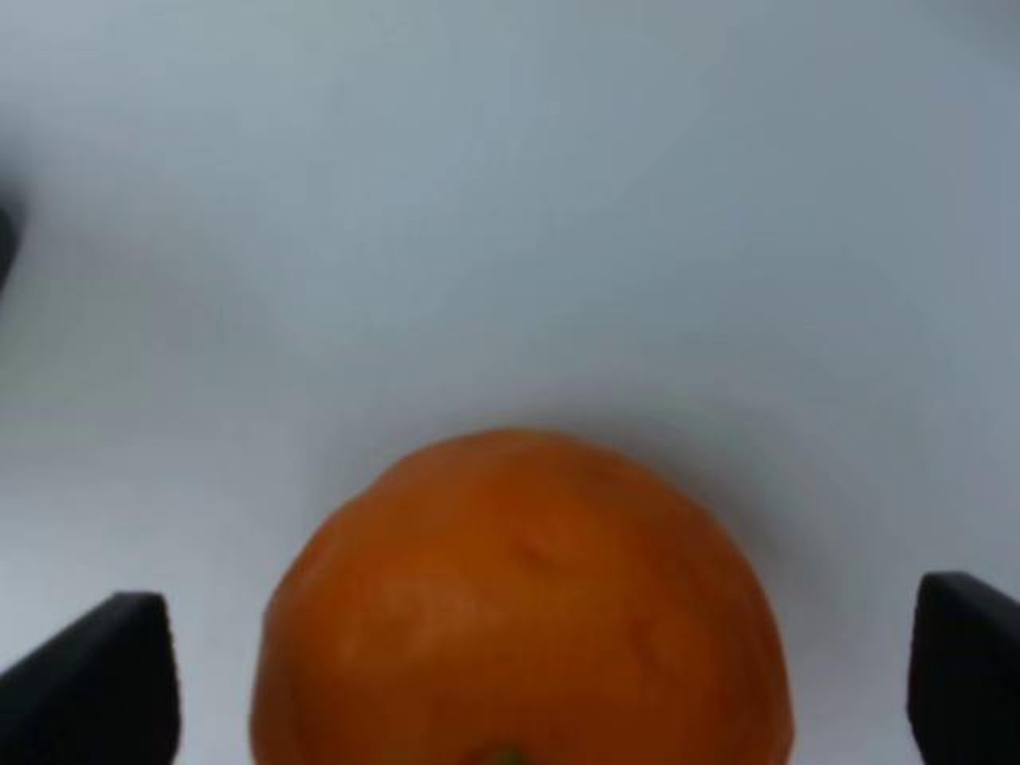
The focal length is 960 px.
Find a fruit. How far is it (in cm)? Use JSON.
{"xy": [521, 598], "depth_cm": 11.3}
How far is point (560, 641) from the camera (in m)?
0.111
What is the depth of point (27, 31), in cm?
16.1
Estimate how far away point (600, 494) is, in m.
0.123
